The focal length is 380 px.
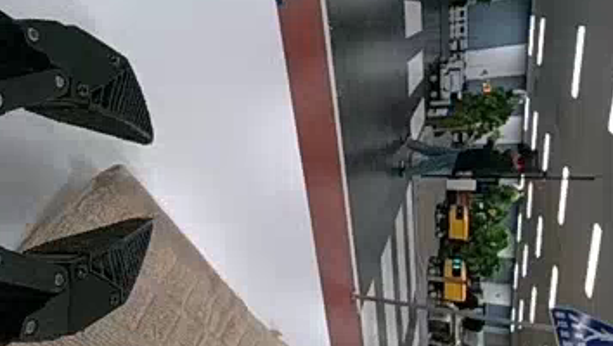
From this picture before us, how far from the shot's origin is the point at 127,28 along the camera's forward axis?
0.234m

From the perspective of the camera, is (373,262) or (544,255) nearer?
(373,262)

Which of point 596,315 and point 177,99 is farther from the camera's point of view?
point 596,315

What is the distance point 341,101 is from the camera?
3.215 m

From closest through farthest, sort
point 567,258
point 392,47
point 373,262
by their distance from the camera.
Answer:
point 373,262 < point 392,47 < point 567,258

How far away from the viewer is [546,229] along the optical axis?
9152 mm

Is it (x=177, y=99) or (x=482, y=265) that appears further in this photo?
(x=482, y=265)

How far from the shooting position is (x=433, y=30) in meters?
9.178

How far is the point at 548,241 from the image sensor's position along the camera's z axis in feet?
29.099

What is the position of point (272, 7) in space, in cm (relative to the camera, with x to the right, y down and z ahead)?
(-3.5, -17.0, 38.7)

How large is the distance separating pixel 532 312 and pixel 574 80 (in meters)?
6.357

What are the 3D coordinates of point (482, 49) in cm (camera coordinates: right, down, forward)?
(587.8, -416.0, 1301.5)

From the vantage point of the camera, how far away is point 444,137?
360.18 inches

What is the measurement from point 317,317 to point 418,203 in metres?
6.854

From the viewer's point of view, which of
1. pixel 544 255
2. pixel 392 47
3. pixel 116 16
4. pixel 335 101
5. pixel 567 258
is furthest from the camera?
pixel 544 255

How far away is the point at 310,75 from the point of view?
8.522ft

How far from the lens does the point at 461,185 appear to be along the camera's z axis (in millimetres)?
12395

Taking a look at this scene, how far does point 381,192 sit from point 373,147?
26.60 inches

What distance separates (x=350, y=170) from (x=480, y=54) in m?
11.758

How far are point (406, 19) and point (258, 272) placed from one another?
6.358m

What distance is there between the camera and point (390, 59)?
4.990 metres

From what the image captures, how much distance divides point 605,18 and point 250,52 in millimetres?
7338

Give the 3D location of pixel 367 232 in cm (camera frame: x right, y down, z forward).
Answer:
(63.7, 62.9, 397.7)
